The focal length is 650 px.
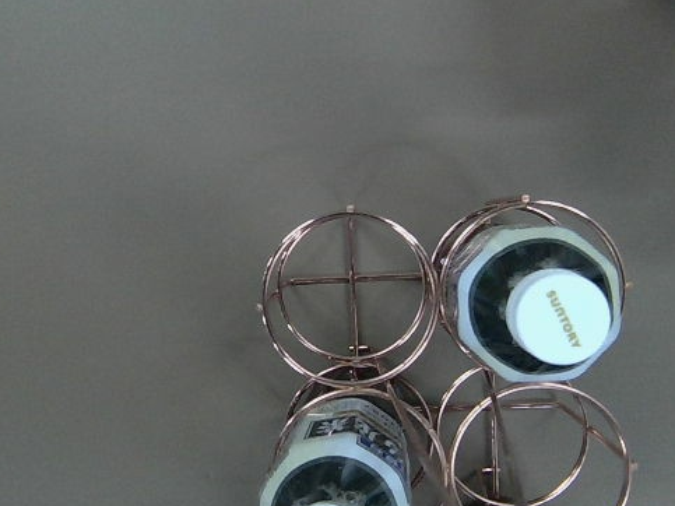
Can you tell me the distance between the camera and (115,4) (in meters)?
0.433

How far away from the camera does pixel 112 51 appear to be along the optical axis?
1.426 feet

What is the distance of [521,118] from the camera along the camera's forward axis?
0.430 meters

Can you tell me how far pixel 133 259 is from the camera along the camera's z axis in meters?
0.444

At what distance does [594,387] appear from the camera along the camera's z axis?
1.464 feet

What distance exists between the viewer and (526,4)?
1.386 feet

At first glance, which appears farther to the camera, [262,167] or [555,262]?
[262,167]

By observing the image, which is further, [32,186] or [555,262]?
[32,186]

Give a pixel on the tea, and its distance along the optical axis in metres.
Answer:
(537,299), 0.264 metres

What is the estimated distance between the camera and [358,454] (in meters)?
0.306

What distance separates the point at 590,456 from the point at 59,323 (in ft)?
1.248

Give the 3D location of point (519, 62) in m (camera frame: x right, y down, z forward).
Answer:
(0.117, -0.123, 0.425)

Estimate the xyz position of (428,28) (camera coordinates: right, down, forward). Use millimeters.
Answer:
(59, -145, 425)

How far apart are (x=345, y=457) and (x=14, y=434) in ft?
0.930

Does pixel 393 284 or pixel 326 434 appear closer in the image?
pixel 326 434

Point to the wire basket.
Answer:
[350, 285]

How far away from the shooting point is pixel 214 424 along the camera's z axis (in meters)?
0.452

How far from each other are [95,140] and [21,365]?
168mm

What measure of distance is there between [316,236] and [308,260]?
0.69 inches
